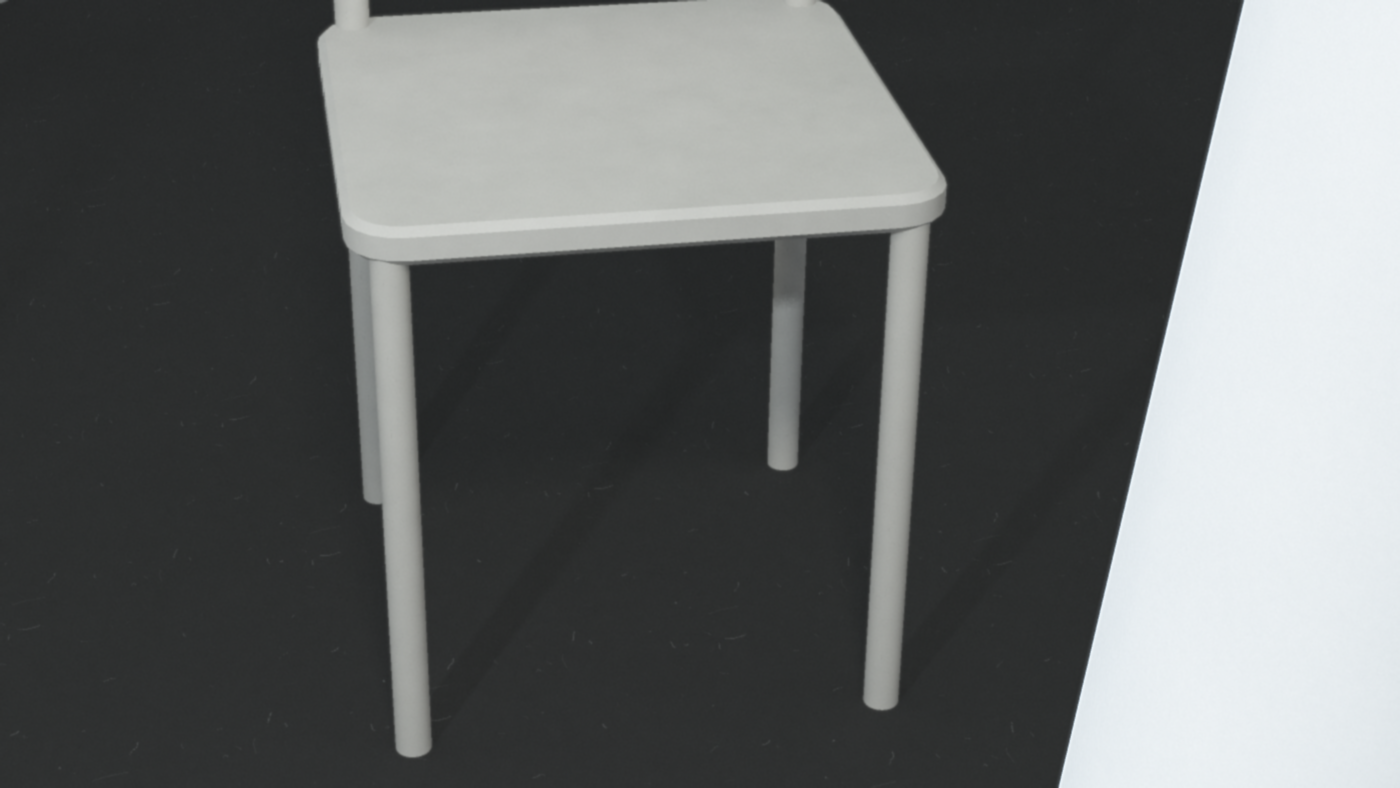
Am I right that the point at column 1086, row 616 is closer to the camera than the point at column 275, row 367, or not?
yes
Am I right that the point at column 1022, row 69 is closer to the camera than the point at column 1053, row 372, or not?
no
Am I right that the point at column 1250, row 185 is closer to the camera than the point at column 426, row 29, or not?
yes
What distance separates the point at column 264, row 510 from the point at column 1053, row 372?
roughly 0.81 metres
